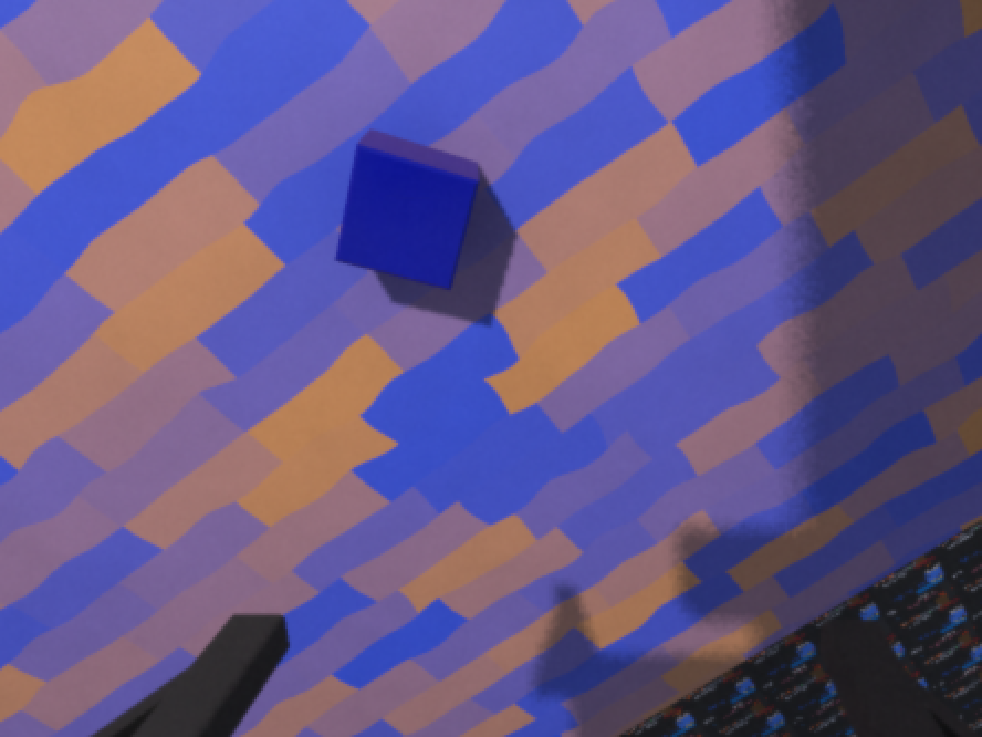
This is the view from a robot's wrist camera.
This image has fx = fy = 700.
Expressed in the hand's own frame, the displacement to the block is 6.3 cm left, 6.3 cm up and 15.5 cm forward.
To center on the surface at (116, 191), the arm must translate left.
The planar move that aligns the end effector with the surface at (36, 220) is 21.4 cm left and 5.7 cm up.
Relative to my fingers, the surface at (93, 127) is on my left.
